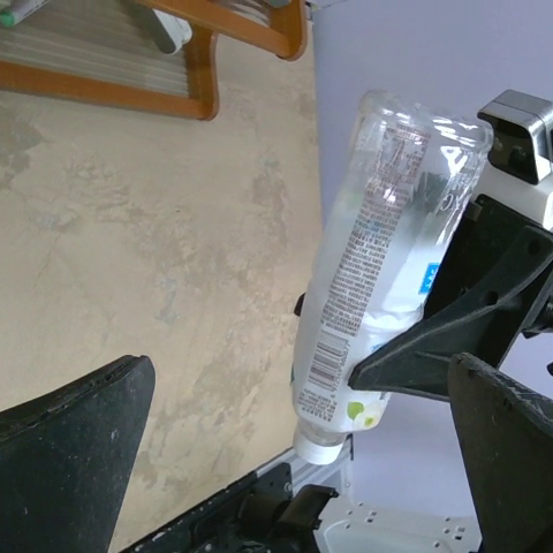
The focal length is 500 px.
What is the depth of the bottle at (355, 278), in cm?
24.4
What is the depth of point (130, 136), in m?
0.545
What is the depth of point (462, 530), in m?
0.507
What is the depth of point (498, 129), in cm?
26.6
